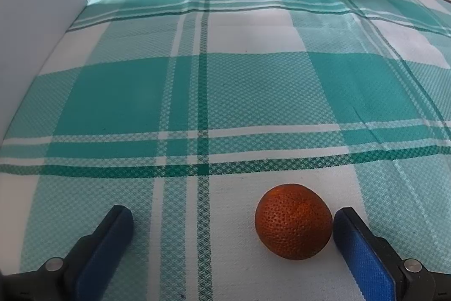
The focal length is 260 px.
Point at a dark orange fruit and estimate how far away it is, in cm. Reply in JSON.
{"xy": [293, 221], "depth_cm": 9.2}
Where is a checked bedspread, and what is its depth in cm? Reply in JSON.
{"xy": [234, 95], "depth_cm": 15.9}
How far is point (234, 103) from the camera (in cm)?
15.5
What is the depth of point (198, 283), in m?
0.096
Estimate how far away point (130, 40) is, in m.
0.204
